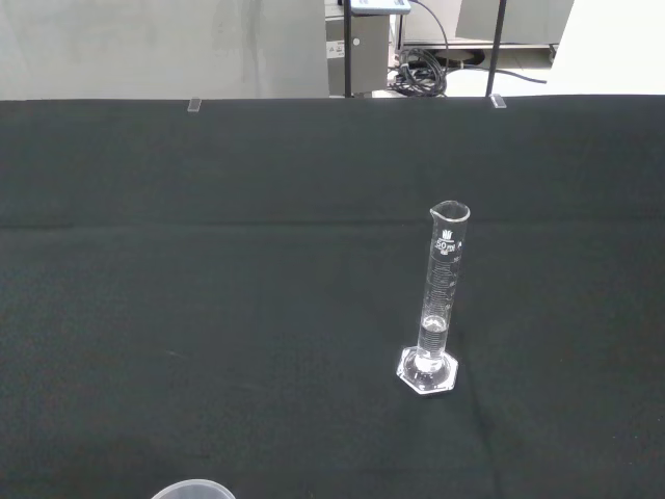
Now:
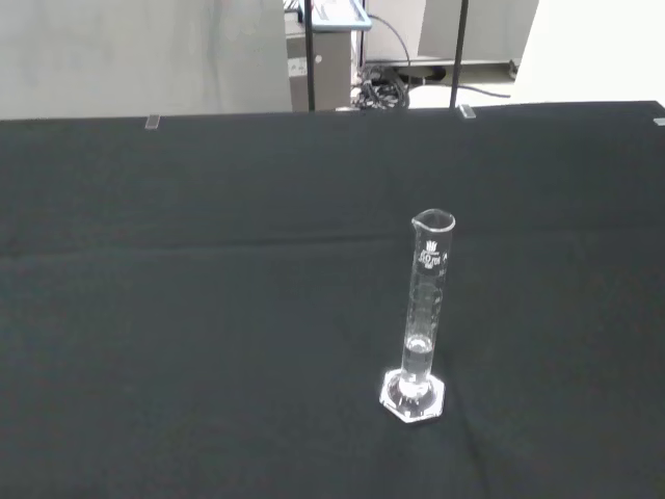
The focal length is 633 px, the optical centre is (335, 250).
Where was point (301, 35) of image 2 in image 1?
[340, 18]
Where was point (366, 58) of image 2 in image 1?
[404, 41]
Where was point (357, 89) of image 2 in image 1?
[394, 72]
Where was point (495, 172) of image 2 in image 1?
[520, 162]
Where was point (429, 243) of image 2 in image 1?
[445, 232]
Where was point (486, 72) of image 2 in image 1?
[526, 56]
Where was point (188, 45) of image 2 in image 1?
[229, 26]
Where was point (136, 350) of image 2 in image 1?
[176, 319]
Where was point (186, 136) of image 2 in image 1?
[226, 120]
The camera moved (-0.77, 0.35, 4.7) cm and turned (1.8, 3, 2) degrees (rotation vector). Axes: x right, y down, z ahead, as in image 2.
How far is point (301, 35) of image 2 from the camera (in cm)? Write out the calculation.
Same point in image 1: (340, 18)
Lens distortion: small
Corrected for the turn = (340, 18) rotated by (-1.8, -3, -2) degrees = (299, 41)
Shift in y = 41 - 35 = 6 px, too small to triangulate
Depth by eye ≈ 209.4 cm
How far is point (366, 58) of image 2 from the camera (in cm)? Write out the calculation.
Same point in image 1: (404, 41)
Lens distortion: small
Corrected for the turn = (404, 41) rotated by (-1.8, -3, -2) degrees = (363, 62)
Shift in y = 62 - 58 = 4 px, too small to triangulate
Depth by eye ≈ 262.4 cm
